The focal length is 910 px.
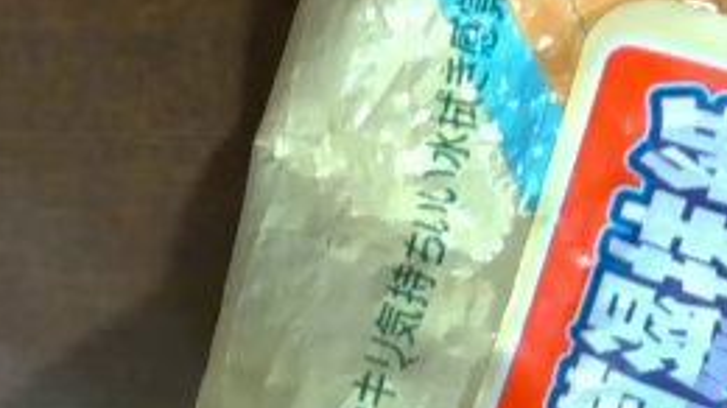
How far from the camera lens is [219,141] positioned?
0.169 meters

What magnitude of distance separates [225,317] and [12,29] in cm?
6.6

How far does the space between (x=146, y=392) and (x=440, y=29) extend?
0.329 ft

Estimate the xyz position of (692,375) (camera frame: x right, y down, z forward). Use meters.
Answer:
(0.050, 0.026, 0.145)

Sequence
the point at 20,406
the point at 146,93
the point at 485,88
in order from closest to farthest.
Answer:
the point at 485,88 < the point at 146,93 < the point at 20,406

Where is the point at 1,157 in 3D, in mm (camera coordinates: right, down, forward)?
(-69, -9, 170)

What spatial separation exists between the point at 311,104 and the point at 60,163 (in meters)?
0.052

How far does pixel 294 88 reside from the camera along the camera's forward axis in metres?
0.156

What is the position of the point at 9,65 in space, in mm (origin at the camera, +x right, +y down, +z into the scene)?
(-66, -26, 163)

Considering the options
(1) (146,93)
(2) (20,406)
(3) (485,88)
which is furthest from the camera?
(2) (20,406)

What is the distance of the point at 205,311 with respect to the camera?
0.599 ft

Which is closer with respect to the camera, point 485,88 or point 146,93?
point 485,88

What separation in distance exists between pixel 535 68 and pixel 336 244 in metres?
0.048

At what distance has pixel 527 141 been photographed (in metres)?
0.144

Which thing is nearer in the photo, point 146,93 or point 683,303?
point 683,303

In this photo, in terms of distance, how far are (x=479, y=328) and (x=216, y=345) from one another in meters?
0.049

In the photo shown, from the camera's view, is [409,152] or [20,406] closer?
[409,152]

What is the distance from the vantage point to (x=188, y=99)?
0.545 ft

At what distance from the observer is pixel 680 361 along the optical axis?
14.5 cm

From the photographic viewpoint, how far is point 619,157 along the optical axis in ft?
0.457

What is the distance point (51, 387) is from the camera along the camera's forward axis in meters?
0.189

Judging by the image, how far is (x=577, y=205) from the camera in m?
0.145

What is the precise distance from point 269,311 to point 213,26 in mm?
52
